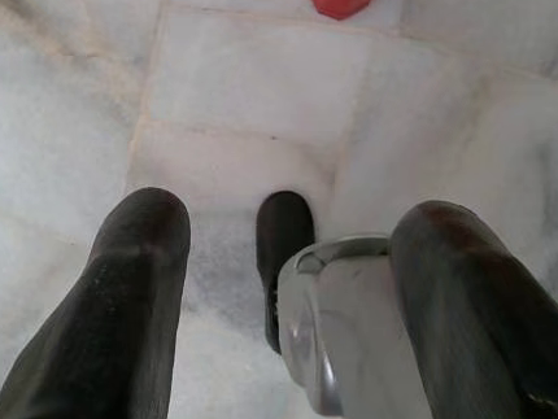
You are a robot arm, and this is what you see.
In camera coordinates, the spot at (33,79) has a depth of 625 mm.
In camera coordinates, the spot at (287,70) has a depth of 647 mm.
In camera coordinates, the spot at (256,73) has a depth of 644 mm.
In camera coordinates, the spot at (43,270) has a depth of 624 mm.
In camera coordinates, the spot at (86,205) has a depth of 627 mm.
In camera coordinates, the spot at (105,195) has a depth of 629 mm.
